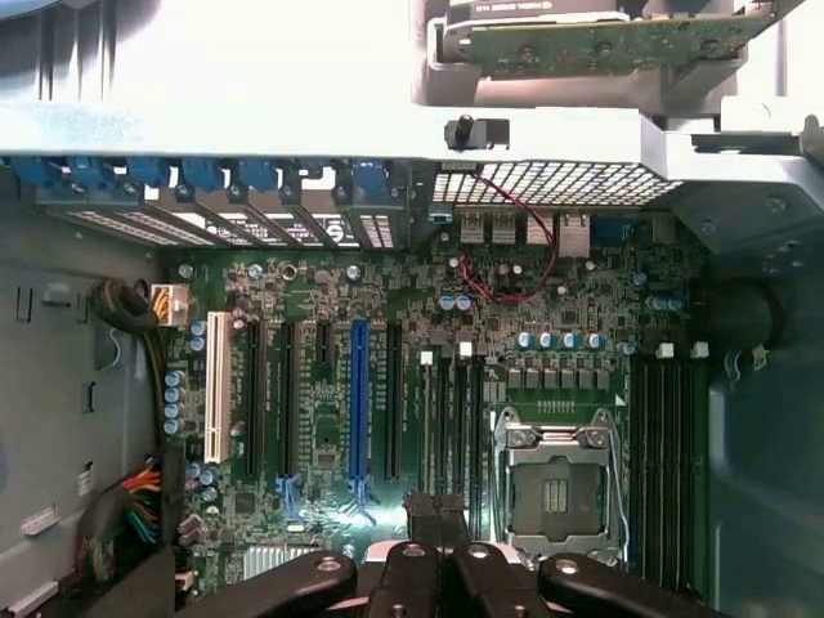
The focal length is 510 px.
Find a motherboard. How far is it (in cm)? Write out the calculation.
Position in the image: (341, 383)
Opposite edges: (166, 423), (631, 389)
Span in pixels = sqrt((631 - 166)**2 + (423 - 389)**2) = 466 px
Actual span ~ 27.3 cm
Depth = focal length * actual span / span in pixels = 510 * 27.3 / 466 = 29.9 cm
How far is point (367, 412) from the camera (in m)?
0.30
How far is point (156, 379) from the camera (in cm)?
29.7
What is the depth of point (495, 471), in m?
0.30
